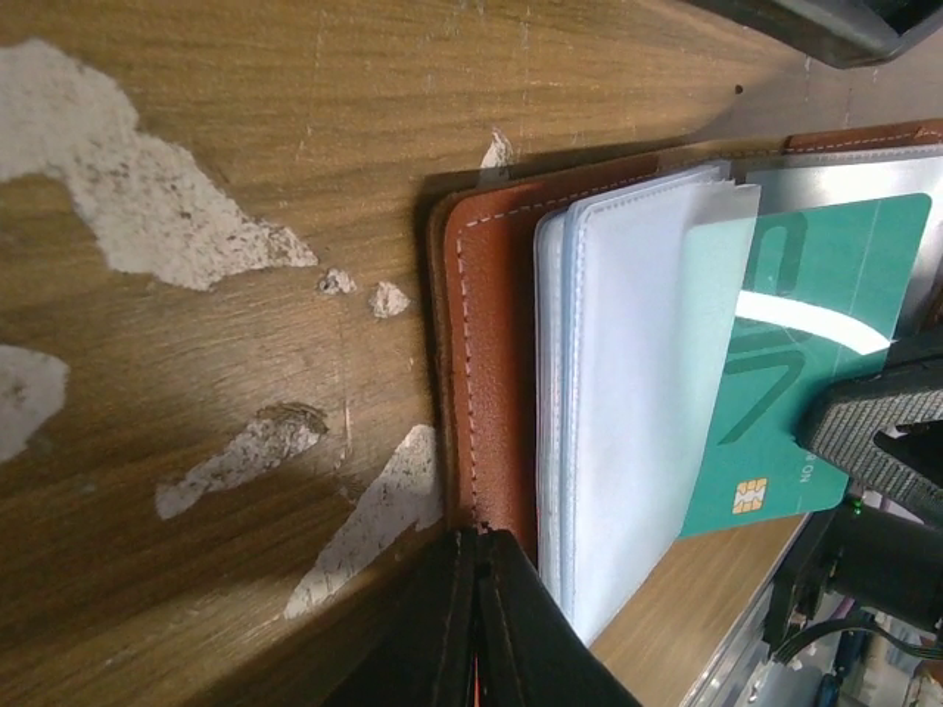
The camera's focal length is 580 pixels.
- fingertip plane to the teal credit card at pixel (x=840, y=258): 45 mm
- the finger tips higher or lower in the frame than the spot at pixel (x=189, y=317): Lower
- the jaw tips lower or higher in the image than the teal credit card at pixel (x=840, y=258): Lower
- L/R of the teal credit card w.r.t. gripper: Right
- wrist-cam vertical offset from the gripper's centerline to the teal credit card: 40 mm up
